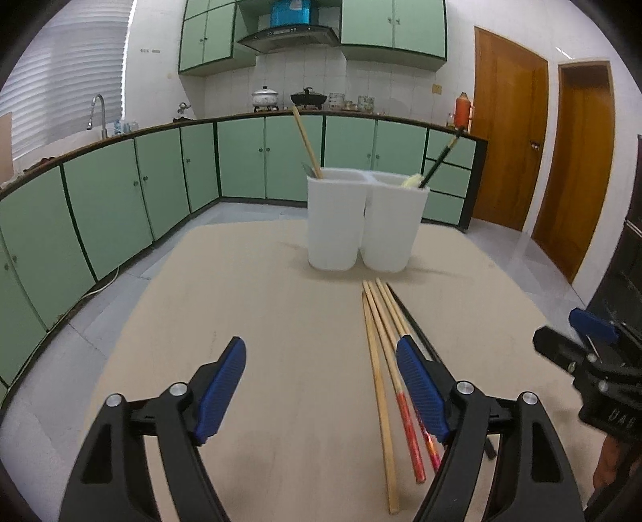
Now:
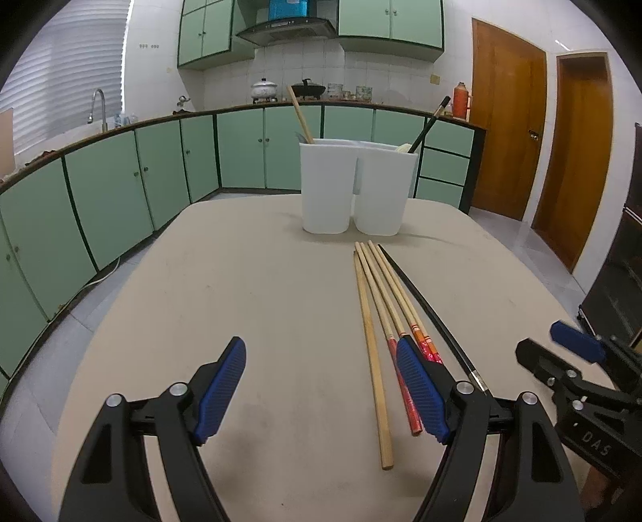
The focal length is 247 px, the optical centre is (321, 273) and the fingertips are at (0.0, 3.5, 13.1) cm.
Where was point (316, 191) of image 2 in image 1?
[324, 227]
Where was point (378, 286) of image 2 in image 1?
[387, 334]
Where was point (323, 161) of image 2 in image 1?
[332, 199]
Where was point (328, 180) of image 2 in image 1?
[337, 218]
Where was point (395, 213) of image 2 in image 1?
[404, 249]
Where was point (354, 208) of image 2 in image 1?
[361, 239]
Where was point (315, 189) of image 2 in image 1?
[323, 225]
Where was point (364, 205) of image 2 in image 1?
[373, 239]
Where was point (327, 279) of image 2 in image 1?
[336, 326]
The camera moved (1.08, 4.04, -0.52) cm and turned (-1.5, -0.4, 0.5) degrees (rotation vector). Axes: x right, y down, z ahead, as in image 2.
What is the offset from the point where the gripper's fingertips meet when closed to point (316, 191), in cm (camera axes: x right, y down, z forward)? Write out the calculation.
Match in image 1: (324, 227)
Lens distortion: too large to triangulate
Depth by eye: about 29.3 cm
Right of the camera: about -0.6 cm
Down from the camera: about -10.2 cm
Offset = (right, down, depth) - fingertips = (-0.6, -10.2, 29.3) - (0.0, 3.5, 13.1) = (-0.6, -13.7, 16.2) cm
Between the fingers? no
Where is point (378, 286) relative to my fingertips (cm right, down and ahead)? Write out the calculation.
Match in image 1: (387, 334)
Lens distortion: small
Corrected for the turn = (387, 334) rotated by (1.5, 0.4, -0.5) degrees = (389, 327)
Shift in y = 327 - 286 = 41 px
Pixels from centre = 327 - 273 = 54 px
Depth = (focal length * move down - pixels from centre * move ahead) / shift = (247 * 4.04 - 54 * (-0.52)) / 41 = (997.88 - (-28.08)) / 41 = 1025.96 / 41 = 25.0 cm
Right of the camera: about 6.0 cm
Down from the camera: about 1.4 cm
Offset = (right, down, depth) - fingertips = (6.0, 1.4, 25.0) - (0.0, 3.5, 13.1) = (6.0, -2.1, 11.9) cm
Between the fingers? no
